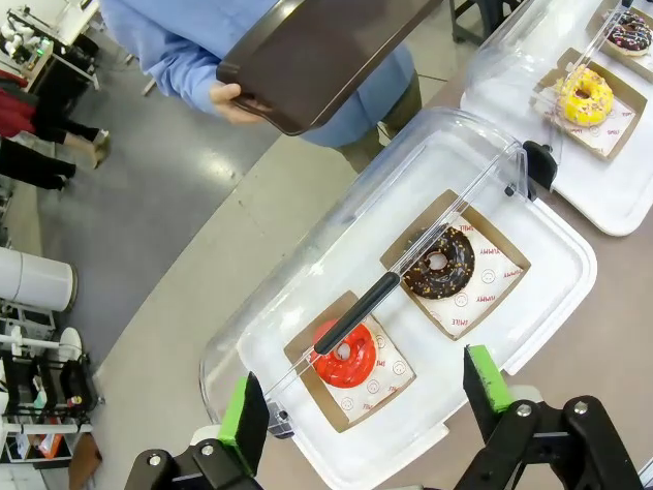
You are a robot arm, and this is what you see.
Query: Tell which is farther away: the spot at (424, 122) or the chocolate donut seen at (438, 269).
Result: The chocolate donut seen at (438, 269)
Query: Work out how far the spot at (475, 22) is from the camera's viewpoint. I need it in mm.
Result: 1478 millimetres
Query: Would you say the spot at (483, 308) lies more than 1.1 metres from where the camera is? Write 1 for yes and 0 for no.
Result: 0
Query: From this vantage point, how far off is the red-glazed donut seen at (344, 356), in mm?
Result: 467 millimetres
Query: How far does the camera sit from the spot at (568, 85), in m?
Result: 0.417 metres
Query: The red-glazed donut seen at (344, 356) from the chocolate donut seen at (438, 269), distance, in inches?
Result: 6.4 inches
